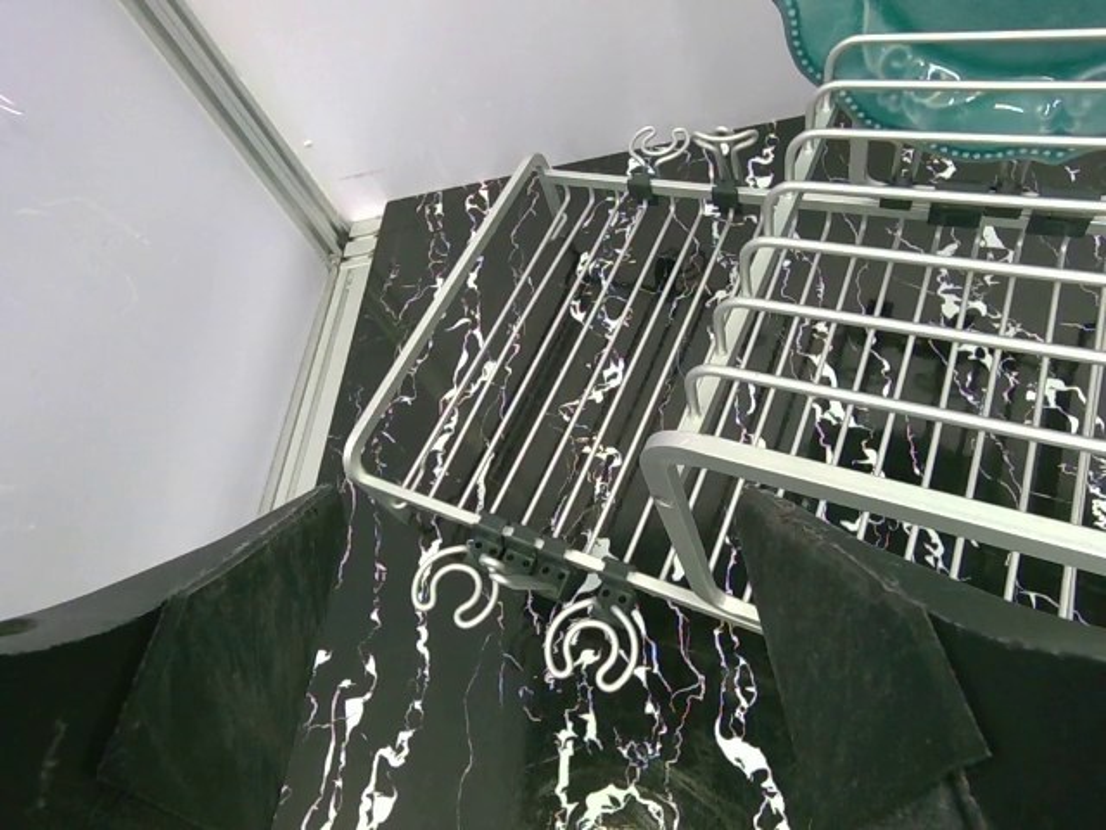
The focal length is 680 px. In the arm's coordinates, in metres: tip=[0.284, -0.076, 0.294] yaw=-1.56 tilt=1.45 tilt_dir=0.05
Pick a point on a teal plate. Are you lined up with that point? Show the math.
Teal plate: pixel (973, 108)
Where the gripper would land if lowered straight down: (688, 722)
Error right in the image ≈ 0.167 m
Error up in the image ≈ 0.213 m
Image right, in the arm's axes = (cos(yaw), sin(yaw)) = (cos(-1.56), sin(-1.56)) = (0.011, -1.000)
Image up, in the arm's axes = (-sin(yaw), cos(yaw)) = (1.000, 0.011)
Move = error right · image right + error up · image up = 0.167 · (0.011, -1.000) + 0.213 · (1.000, 0.011) = (0.215, -0.165) m
New position = tip + move = (0.284, -0.076) + (0.215, -0.165) = (0.499, -0.241) m
Length of the move = √(0.215² + (-0.165)²) = 0.271 m
Lined up (within 0.02 m)? 0.271 ≥ 0.02, so no
